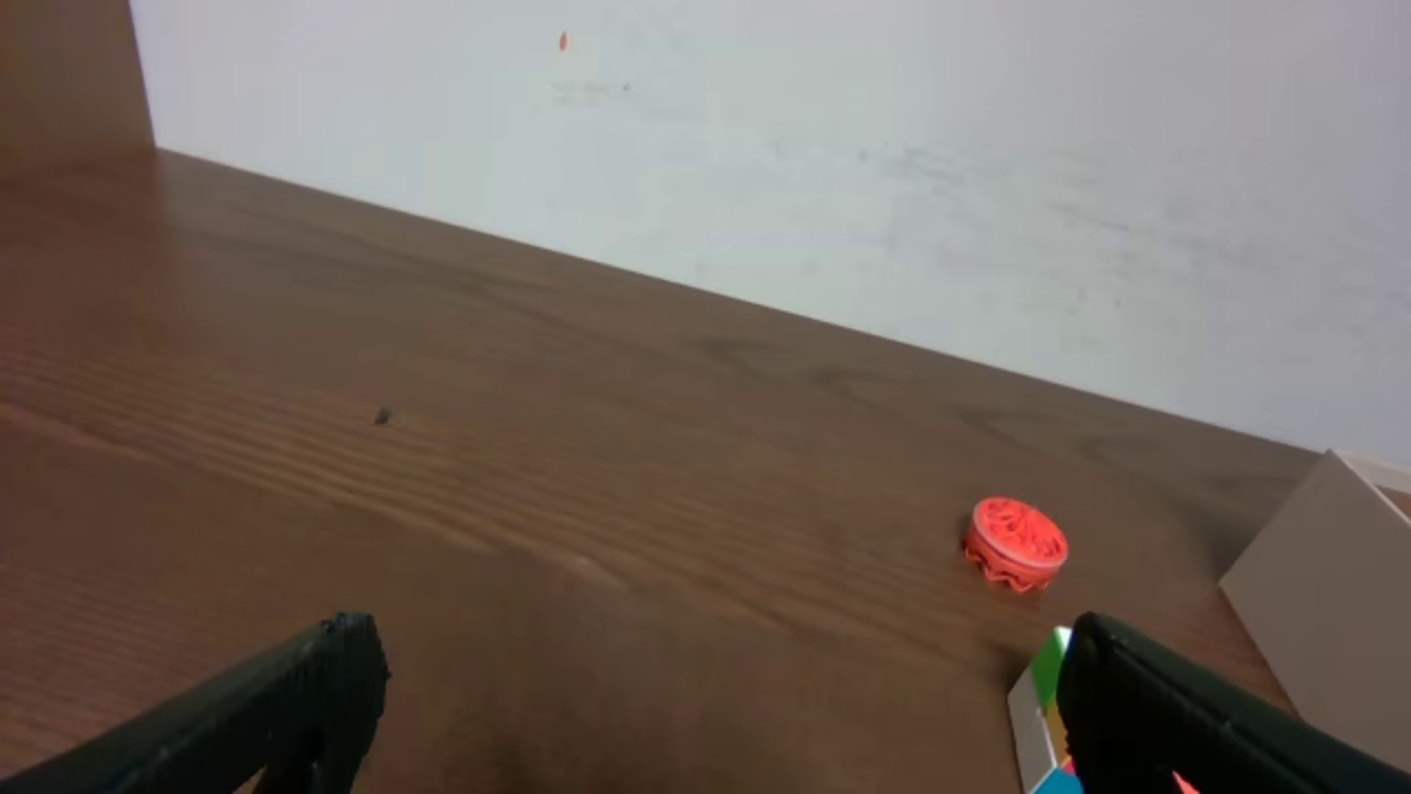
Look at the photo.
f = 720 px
Give me the width of the orange round toy @ (x=1017, y=543), please. -> ~4.8 centimeters
What depth would a depth sensor at the camera report for the orange round toy @ (x=1017, y=543)? -> ~37.5 centimeters
